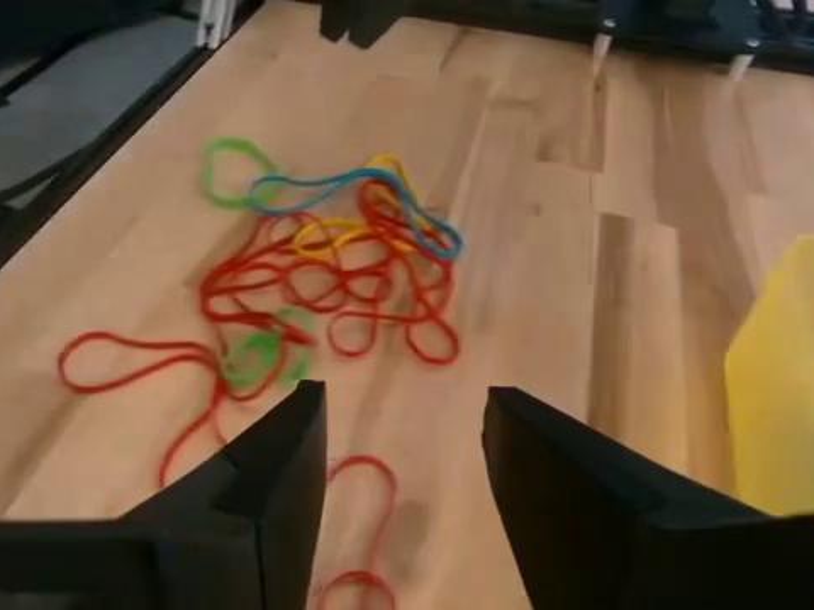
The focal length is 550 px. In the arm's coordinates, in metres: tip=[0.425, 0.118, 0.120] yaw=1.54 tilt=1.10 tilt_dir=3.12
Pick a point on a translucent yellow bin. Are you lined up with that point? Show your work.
Translucent yellow bin: at (811, 348)
Spot straight below the gripper: (395, 583)
Offset right in the picture ~ 0.151 m
Offset up in the picture ~ 0.062 m
Picture right, in the arm's axes = (cos(yaw), sin(yaw)) = (cos(1.54), sin(1.54)) = (0.031, 1.000)
Picture up, in the arm's axes = (-sin(yaw), cos(yaw)) = (-1.000, 0.031)
Move = offset right * picture right + offset up * picture up = 0.151 * (0.031, 1.000) + 0.062 * (-1.000, 0.031) = (-0.057, 0.153) m
Target = tip + move = (0.425, 0.118) + (-0.057, 0.153) = (0.368, 0.271) m
Distance to move = sqrt((-0.057)**2 + 0.153**2) = 0.163 m
Lined up (within 0.02 m)? 0.163 >= 0.02, so no
